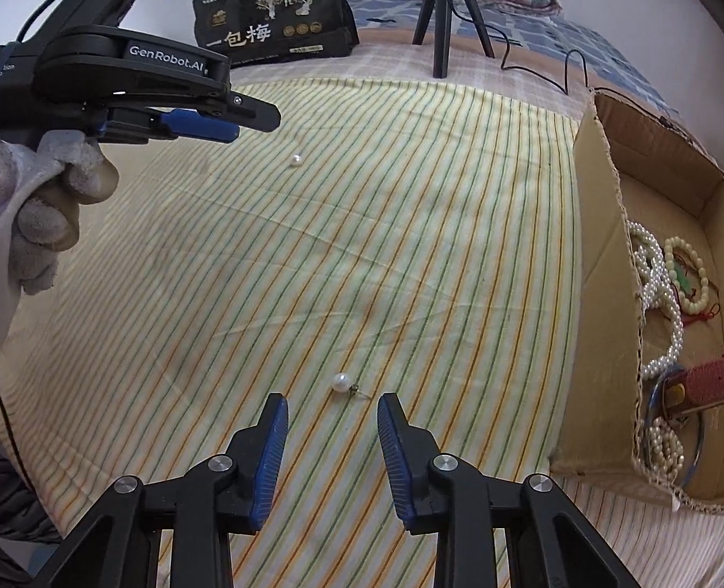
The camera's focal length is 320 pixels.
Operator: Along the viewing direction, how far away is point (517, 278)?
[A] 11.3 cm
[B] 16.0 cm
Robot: B
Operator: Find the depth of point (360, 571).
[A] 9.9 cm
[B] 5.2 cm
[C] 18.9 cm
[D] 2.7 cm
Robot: A
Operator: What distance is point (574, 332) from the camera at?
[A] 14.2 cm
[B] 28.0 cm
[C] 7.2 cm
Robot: A
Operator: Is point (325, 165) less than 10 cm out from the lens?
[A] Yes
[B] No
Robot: B
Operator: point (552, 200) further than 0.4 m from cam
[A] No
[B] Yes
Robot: A
